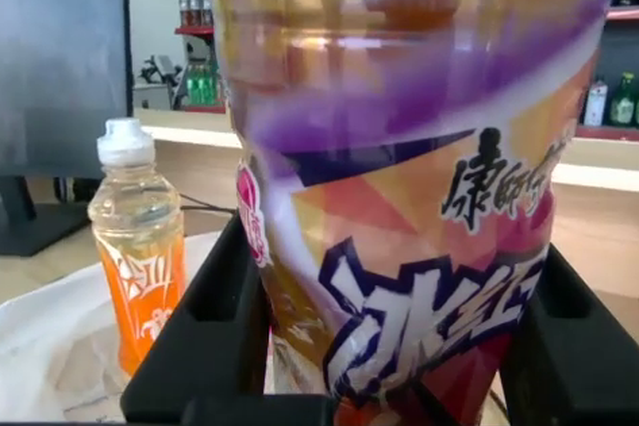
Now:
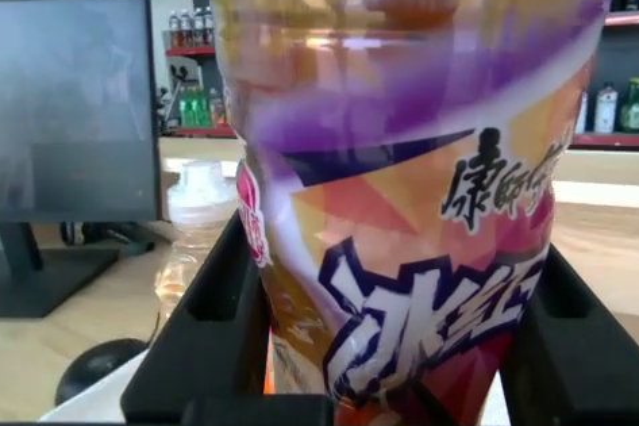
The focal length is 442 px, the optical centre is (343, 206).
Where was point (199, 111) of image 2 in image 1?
[205, 90]
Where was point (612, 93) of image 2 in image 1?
[602, 87]
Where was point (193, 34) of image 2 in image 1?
[202, 14]
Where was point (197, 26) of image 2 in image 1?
[205, 6]
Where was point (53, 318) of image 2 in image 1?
[39, 257]
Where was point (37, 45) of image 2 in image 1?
[30, 22]
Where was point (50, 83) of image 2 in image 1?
[41, 55]
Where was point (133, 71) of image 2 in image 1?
[111, 49]
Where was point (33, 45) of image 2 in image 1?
[27, 22]
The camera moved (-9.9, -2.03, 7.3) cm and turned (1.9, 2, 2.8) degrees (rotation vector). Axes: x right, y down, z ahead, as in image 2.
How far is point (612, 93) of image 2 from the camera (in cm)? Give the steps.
Same point in image 1: (602, 87)
Lens distortion: small
With the camera's turn undone = (602, 87) rotated by (-1.9, -2, -2.8) degrees = (574, 93)
Disparity in x = 574 - 612 = -38 px
Pixels from centre = 574 - 343 = 231 px
Depth = (focal length × move right - pixels from centre × move ahead) / disparity = (442 × (-9.9) - 231 × 7.3) / (-38) = (-4375.8 - 1686.3) / (-38) = -6062.1 / (-38) = 159.5 cm
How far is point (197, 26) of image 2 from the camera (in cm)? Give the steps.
Same point in image 1: (205, 6)
Lens distortion: small
With the camera's turn undone = (205, 6) rotated by (-1.9, -2, -2.8) degrees = (181, 28)
Disparity in x = 181 - 197 = -16 px
Pixels from centre = 181 - 343 = -162 px
Depth = (focal length × move right - pixels from centre × move ahead) / disparity = (442 × (-9.9) - (-162) × 7.3) / (-16) = (-4375.8 - (-1182.6)) / (-16) = -3193.2 / (-16) = 199.6 cm
